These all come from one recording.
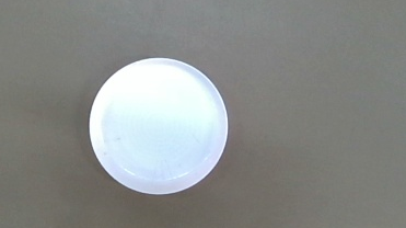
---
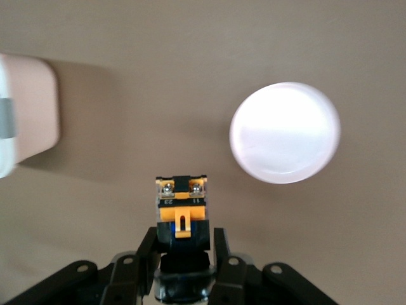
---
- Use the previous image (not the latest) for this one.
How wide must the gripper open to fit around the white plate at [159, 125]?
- 7.3 inches.
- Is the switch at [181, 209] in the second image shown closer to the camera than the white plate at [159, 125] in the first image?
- Yep.
